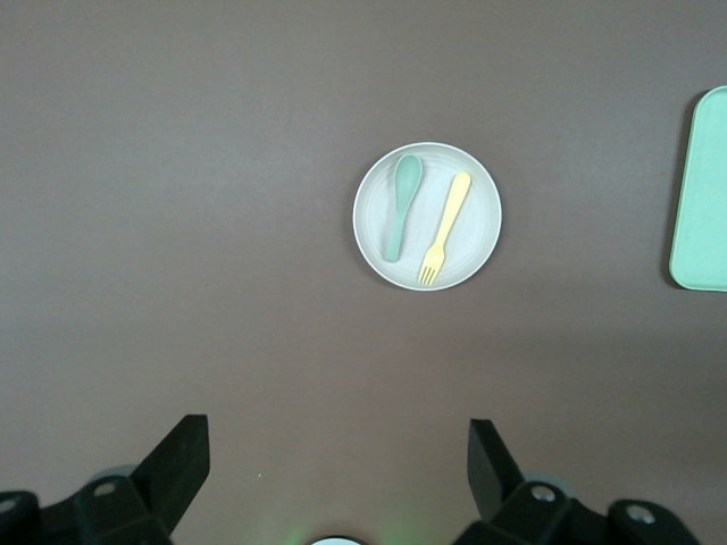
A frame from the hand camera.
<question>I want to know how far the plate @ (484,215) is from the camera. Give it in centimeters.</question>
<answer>60.5 cm.</answer>
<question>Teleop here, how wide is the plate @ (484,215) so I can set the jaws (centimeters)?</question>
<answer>20.3 cm.</answer>
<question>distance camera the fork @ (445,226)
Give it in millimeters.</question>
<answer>609 mm.</answer>
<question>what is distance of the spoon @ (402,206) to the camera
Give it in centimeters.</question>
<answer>60.2 cm.</answer>
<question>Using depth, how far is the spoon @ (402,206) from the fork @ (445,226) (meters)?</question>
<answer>0.066 m.</answer>
